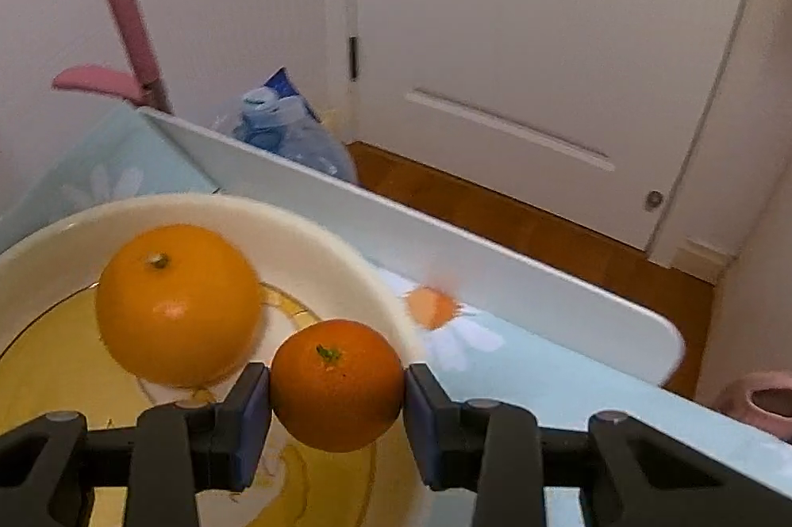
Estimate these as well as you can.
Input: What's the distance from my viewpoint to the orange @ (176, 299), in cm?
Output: About 19.3 cm
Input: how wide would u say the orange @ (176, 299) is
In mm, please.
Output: About 59 mm
